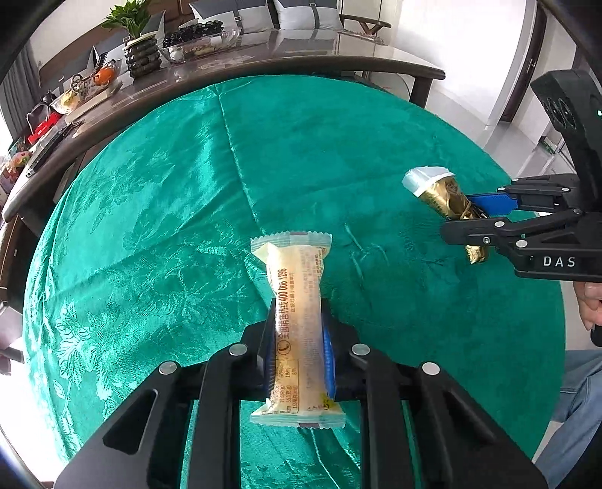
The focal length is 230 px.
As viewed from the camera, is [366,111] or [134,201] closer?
[134,201]

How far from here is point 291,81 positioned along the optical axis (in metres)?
0.32

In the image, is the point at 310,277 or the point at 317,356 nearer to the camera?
the point at 317,356

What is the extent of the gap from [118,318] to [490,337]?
0.28 m

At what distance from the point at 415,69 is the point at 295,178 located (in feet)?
2.03

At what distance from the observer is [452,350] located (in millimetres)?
119

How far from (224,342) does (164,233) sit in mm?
100

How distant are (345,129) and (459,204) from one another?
0.16m

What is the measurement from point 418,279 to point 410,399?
9.9 cm

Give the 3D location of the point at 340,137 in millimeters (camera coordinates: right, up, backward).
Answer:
(43, 124, -227)

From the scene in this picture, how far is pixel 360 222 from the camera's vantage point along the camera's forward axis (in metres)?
0.17

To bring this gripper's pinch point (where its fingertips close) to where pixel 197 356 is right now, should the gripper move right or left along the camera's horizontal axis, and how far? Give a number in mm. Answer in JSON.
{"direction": "left", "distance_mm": 61}

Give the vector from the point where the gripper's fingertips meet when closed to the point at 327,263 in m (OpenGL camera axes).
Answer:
(0.017, 0.027, -0.019)

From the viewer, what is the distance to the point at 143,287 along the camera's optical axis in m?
0.14

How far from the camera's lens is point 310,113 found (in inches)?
10.06

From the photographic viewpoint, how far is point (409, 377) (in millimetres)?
67

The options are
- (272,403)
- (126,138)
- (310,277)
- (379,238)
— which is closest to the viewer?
(272,403)

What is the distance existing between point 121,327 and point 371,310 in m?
0.17

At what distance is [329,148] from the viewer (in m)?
0.22

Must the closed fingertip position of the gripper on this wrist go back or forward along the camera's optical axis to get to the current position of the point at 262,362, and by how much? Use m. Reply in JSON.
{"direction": "back", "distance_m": 0.057}

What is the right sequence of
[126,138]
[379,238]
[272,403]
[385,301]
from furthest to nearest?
[126,138]
[379,238]
[385,301]
[272,403]

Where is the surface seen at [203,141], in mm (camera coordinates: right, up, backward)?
(-109, 123, -221)

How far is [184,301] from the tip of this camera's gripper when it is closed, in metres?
0.07

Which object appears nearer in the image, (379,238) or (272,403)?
(272,403)

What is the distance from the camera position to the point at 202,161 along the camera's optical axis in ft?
0.66

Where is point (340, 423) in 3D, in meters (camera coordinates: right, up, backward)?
(0.016, -0.072, -0.076)

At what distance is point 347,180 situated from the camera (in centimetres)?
19.1
